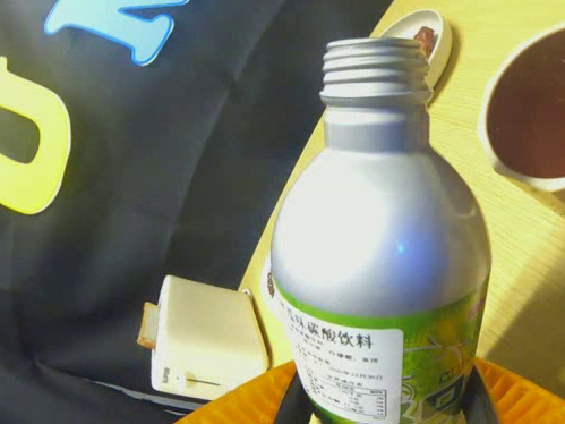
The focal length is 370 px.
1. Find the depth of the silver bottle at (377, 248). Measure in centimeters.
7.9 cm
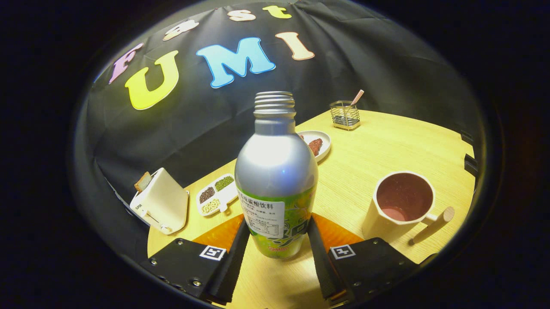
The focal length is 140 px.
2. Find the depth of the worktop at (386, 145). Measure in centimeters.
31.8 cm
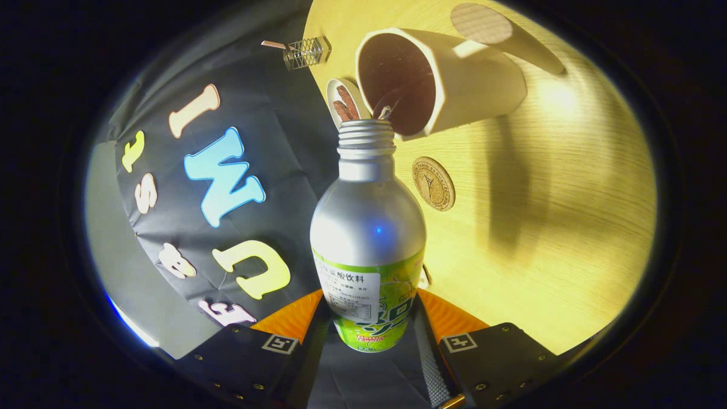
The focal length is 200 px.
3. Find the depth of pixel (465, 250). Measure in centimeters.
29.9 cm
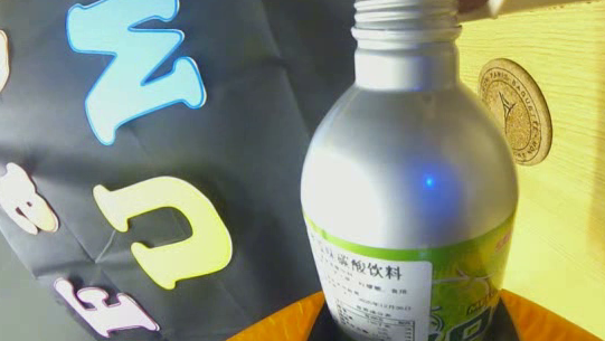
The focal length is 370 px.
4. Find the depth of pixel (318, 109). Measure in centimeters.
72.2 cm
